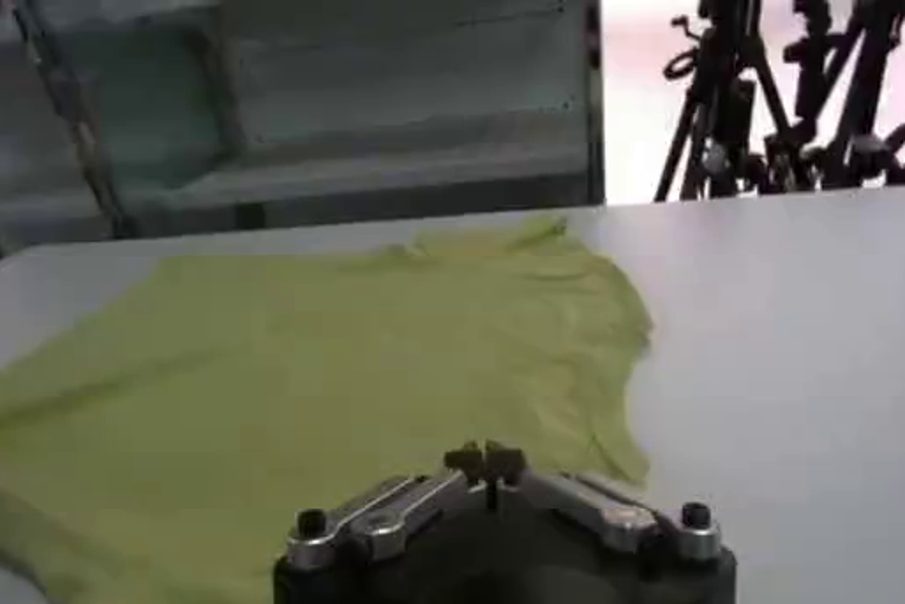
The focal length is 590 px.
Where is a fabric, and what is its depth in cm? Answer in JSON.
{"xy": [274, 380], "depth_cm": 40.4}
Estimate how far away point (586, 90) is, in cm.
132.0
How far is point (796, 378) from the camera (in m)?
0.33
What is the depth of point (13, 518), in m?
0.32
